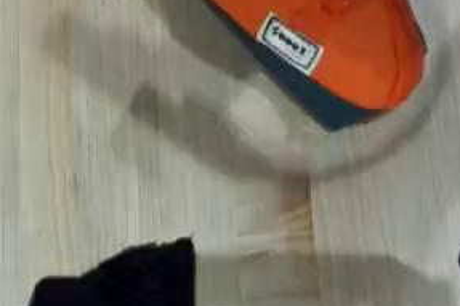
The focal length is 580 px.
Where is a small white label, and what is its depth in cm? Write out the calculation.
Position in the image: (295, 47)
Opposite edges: (263, 25), (316, 62)
Size in the image = √((316 − 263)² + (62 − 25)²) = 65 px
Actual size ≈ 3.6 cm
Distance from the camera = focal length × actual size / size in the image = 580 × 3.6 / 65 = 32.1 cm
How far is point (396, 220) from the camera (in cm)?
34.6
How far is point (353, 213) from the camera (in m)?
0.349
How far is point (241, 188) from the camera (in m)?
0.358
